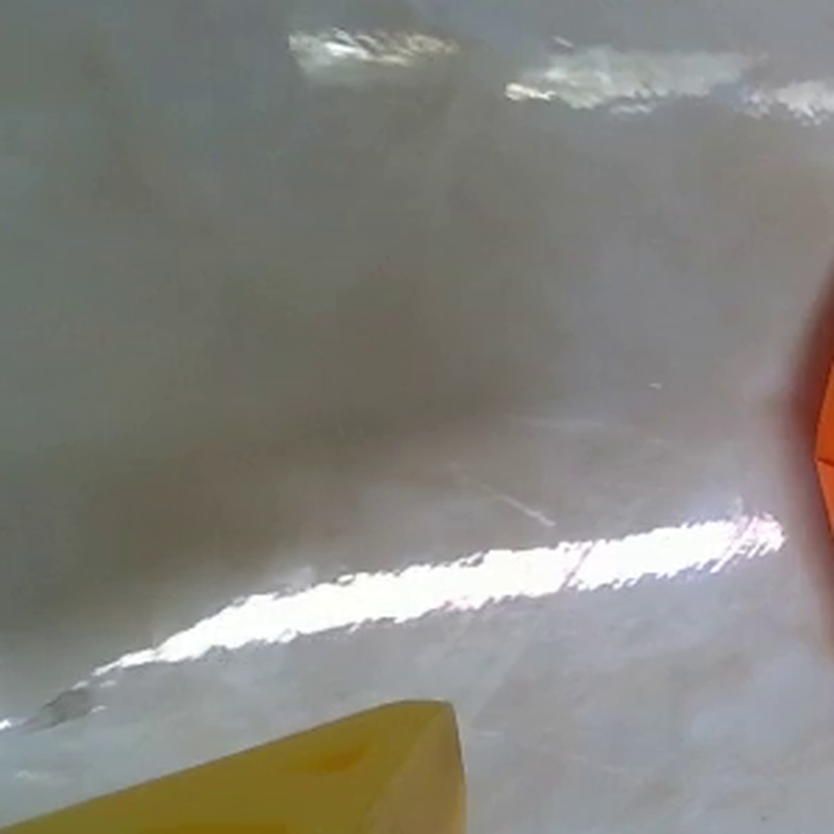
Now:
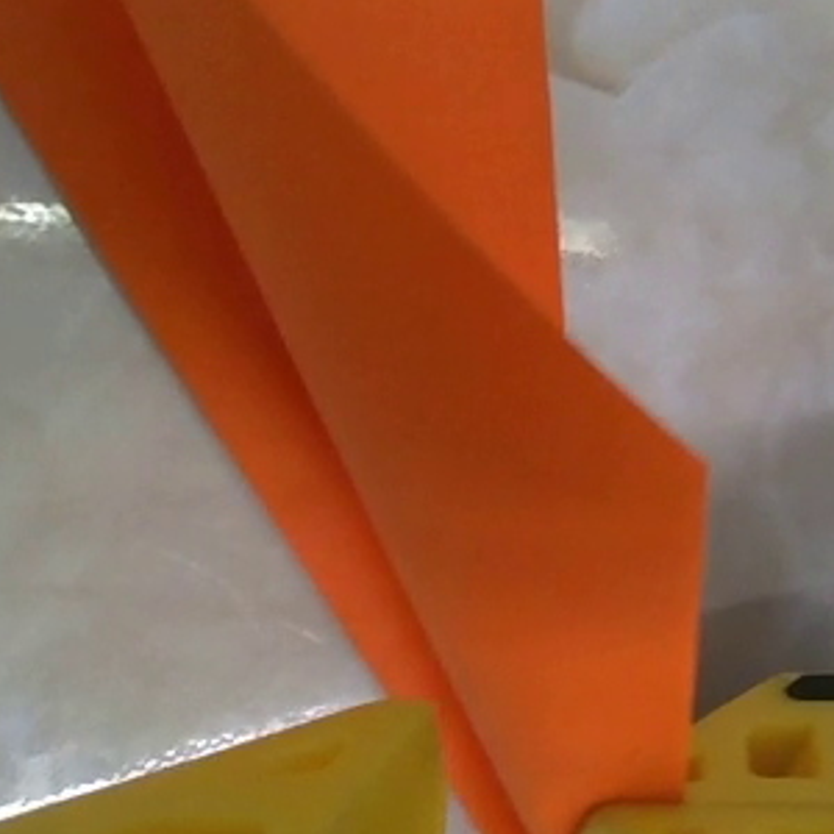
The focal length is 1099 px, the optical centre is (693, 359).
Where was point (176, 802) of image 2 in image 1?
on the gripper
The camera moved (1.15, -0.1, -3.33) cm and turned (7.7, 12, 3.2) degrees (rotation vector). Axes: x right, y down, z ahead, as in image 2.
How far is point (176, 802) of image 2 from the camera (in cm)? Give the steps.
Same point in image 1: it moves with the camera, so can't triangulate
Depth: about 7.2 cm
